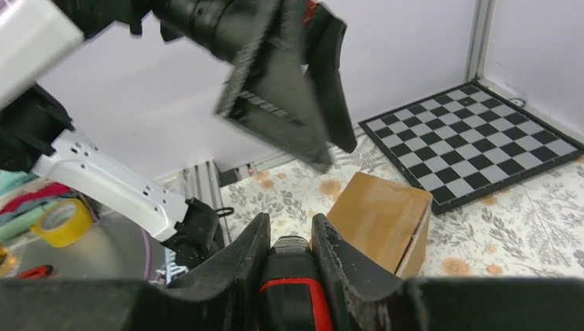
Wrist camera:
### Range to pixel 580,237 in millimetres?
516 mm

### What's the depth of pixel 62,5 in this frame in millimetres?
278 mm

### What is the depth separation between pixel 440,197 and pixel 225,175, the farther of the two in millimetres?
222 mm

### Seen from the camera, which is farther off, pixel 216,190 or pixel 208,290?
Pixel 216,190

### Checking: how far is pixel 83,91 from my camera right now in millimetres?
671 mm

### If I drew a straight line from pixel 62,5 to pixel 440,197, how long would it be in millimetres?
590 mm

